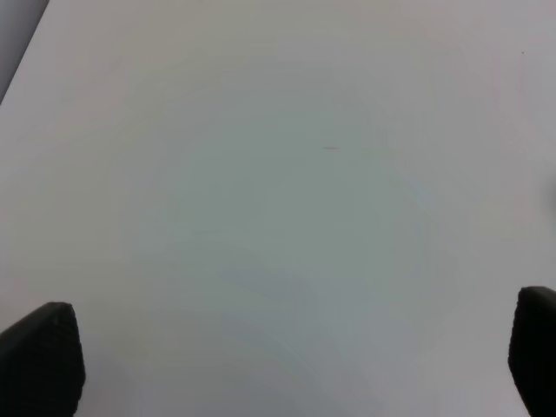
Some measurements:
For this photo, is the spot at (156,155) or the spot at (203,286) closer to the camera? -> The spot at (203,286).
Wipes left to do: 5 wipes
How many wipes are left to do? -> 5 wipes
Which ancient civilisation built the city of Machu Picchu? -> Machu Picchu was built by the Inca.
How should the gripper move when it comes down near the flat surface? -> Slowly, without scraping the surface.
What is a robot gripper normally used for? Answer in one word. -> Grasping
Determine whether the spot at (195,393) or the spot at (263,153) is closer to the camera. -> The spot at (195,393).
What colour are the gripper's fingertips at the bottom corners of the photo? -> The gripper's fingertips are black.
